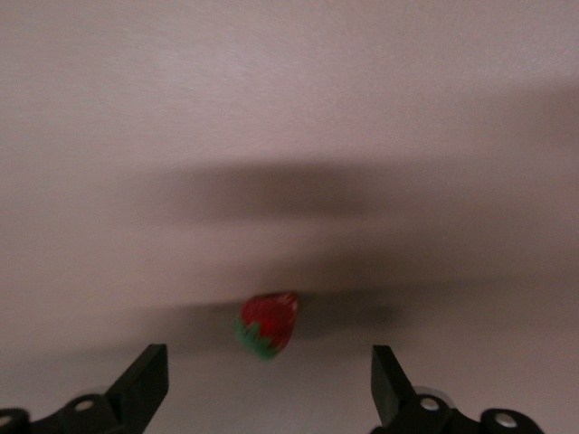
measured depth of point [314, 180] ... 18.2cm
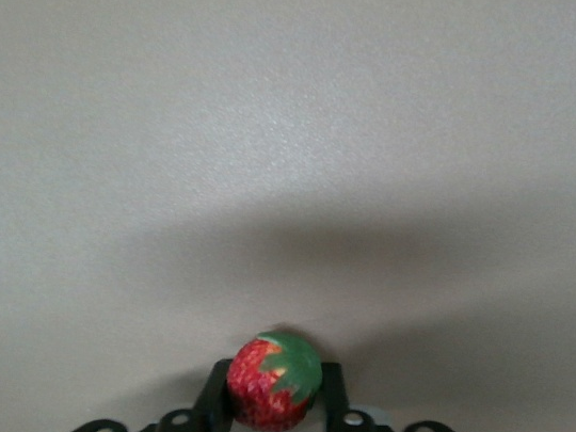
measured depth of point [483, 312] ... 14.7cm
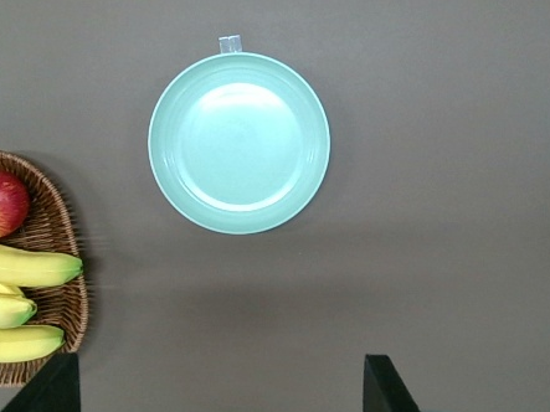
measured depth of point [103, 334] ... 57.9cm
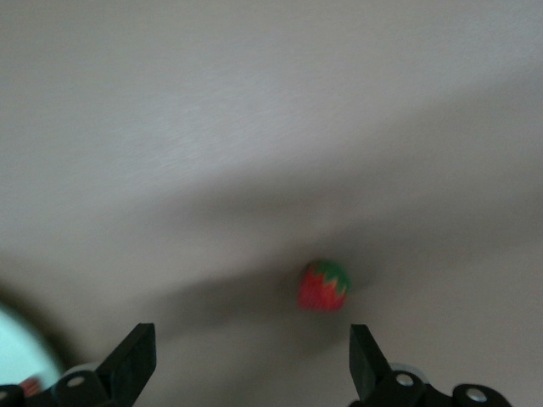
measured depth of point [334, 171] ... 21.8cm
